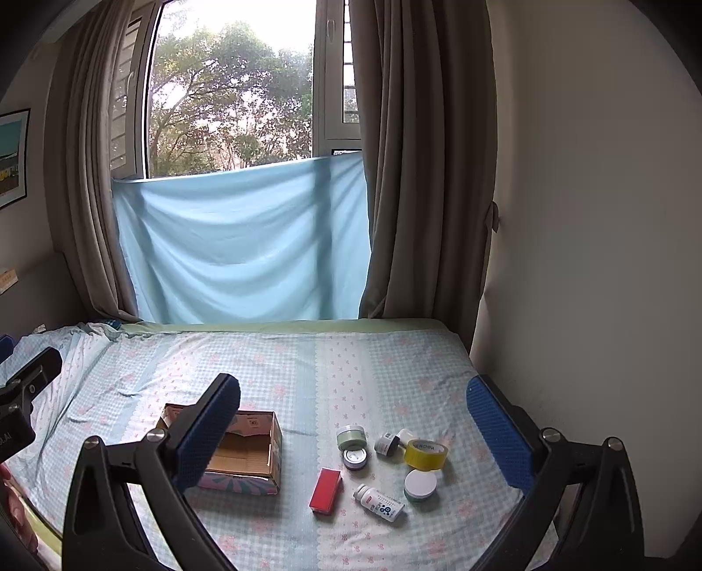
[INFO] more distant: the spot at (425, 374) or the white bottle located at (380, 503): The spot at (425, 374)
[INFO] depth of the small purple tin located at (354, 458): 52.5 cm
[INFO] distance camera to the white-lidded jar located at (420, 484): 44.5 cm
